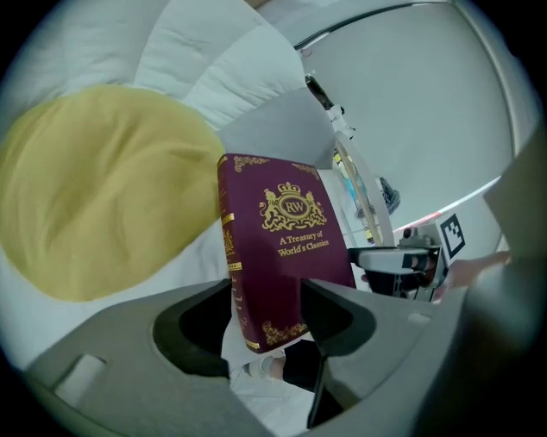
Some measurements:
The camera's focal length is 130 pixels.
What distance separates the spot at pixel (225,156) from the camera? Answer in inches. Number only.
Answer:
5.5
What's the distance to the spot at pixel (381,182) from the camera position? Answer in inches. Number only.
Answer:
31.5
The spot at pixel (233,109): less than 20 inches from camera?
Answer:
yes
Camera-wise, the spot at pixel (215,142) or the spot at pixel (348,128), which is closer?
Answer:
spot at pixel (215,142)
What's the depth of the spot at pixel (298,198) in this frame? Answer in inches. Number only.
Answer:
5.8
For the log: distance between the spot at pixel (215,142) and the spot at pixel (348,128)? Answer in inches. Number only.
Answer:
32.0
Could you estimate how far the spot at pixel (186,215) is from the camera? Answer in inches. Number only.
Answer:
6.1
